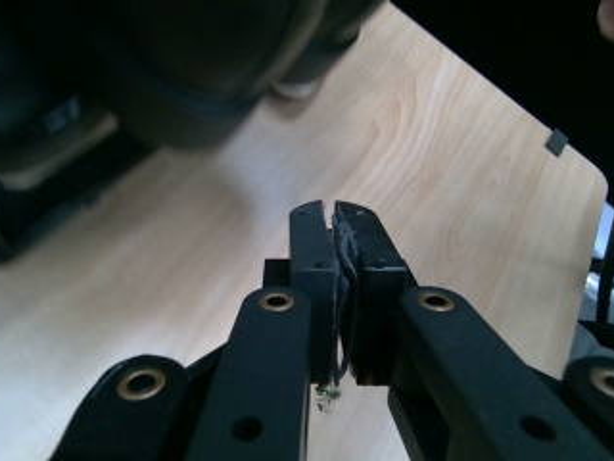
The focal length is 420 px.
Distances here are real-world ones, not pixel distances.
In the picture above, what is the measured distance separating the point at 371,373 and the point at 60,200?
233mm

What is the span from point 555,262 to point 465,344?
0.405 metres

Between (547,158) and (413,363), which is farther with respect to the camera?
(547,158)

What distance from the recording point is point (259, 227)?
0.999 feet

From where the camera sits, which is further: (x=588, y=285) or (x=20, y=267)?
(x=588, y=285)

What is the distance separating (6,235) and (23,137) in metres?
0.093

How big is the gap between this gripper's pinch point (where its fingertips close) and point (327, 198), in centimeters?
23.0

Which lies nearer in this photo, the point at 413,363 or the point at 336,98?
the point at 413,363

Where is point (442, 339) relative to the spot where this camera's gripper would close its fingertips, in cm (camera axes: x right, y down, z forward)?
(1.6, 1.5, -4.7)

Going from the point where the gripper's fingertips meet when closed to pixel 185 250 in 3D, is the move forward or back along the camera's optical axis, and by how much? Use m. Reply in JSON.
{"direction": "forward", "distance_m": 0.163}

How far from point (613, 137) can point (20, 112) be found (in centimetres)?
108.0

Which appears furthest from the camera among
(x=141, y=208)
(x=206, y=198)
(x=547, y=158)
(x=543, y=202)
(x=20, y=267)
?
(x=547, y=158)

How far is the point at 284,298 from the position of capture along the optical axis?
0.076 m

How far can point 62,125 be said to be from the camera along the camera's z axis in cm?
16.9

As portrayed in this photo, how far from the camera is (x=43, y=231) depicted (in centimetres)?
24.0

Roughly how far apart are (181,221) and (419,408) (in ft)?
0.778

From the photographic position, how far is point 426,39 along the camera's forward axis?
20.17 inches

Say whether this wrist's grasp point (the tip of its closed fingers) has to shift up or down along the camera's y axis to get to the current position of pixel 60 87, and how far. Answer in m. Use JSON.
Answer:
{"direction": "up", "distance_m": 0.061}

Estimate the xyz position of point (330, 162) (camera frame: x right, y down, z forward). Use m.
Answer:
(0.020, -0.059, 0.360)

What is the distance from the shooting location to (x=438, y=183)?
398mm

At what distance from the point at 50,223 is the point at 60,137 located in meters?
0.095

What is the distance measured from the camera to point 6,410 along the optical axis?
0.201 metres

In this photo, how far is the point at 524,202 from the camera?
433 millimetres

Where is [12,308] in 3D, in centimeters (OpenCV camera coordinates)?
(-16.3, 4.3, 22.2)

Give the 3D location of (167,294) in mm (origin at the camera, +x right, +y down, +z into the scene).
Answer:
(-88, 40, 257)

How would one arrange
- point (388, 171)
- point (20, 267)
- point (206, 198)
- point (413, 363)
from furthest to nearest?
point (388, 171), point (206, 198), point (20, 267), point (413, 363)

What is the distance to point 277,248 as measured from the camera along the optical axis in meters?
0.301
